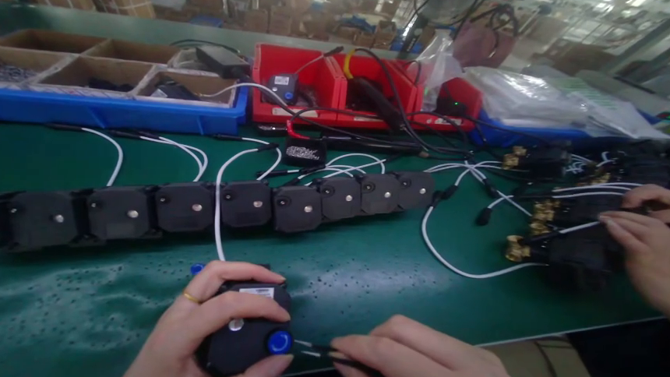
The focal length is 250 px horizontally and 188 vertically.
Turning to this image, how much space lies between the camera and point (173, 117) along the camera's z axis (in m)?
0.347

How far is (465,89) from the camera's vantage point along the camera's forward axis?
58.1 cm

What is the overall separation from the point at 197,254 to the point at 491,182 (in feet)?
1.600

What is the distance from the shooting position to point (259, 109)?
0.411 metres

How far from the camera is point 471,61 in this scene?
38.46 inches

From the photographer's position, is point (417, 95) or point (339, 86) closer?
point (339, 86)

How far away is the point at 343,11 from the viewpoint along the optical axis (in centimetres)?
354.4

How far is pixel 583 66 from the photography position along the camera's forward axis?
0.890m

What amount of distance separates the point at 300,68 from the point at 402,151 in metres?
0.338

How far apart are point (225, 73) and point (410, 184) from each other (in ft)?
1.247

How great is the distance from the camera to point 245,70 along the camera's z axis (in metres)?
0.394

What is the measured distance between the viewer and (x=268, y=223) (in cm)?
26.7

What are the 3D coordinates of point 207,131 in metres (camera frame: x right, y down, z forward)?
(-0.215, -0.127, 0.390)

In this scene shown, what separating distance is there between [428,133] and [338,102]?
0.217 m

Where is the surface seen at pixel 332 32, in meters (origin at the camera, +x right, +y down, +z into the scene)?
(-0.039, -3.030, 3.476)

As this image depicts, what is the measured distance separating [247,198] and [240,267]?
0.324 ft

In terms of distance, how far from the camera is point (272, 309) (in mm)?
164

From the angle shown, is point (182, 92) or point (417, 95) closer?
point (182, 92)

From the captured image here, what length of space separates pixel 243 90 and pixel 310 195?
293mm

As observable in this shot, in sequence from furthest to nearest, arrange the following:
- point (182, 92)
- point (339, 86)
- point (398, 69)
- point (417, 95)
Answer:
point (398, 69), point (417, 95), point (339, 86), point (182, 92)

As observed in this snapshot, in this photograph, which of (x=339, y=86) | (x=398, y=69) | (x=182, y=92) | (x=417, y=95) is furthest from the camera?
(x=398, y=69)

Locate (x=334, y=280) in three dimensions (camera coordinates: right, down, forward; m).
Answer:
(-0.002, 0.137, 0.287)
